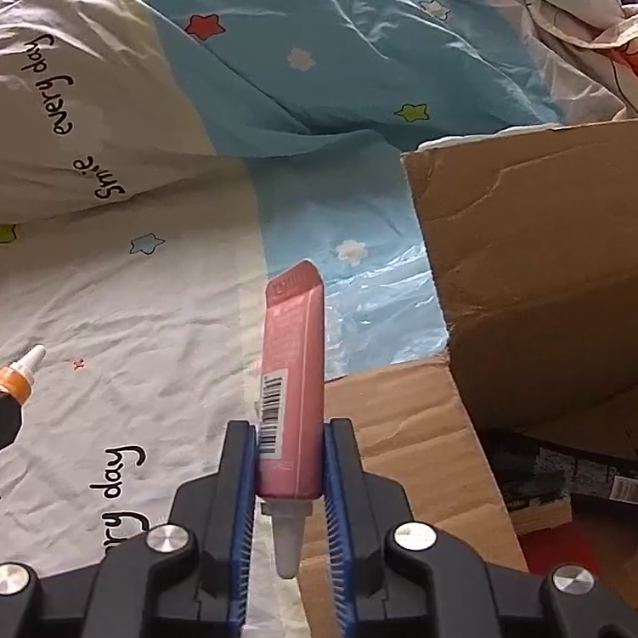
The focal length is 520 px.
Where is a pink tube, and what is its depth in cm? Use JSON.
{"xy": [289, 387], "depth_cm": 11.8}
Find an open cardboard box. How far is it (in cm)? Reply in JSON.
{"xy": [608, 268], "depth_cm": 21.6}
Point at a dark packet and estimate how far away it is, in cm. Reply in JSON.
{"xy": [581, 472], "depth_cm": 27.7}
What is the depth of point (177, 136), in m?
0.484
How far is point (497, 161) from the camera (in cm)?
22.2
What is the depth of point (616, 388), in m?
0.323
